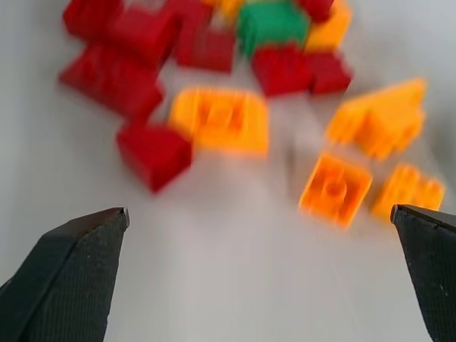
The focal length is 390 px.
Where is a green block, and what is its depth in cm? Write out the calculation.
Location: (272, 20)
Edge pixels: (238, 31), (306, 15)
Size in the image = √((306 − 238)² + (31 − 15)²) = 70 px
Actual size ≈ 4.3 cm
Distance from the camera = focal length × actual size ÷ size in the image = 390 × 4.3 ÷ 70 = 24.0 cm
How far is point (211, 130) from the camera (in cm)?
20.2
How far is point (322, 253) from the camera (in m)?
0.200
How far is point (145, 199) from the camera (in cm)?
19.9
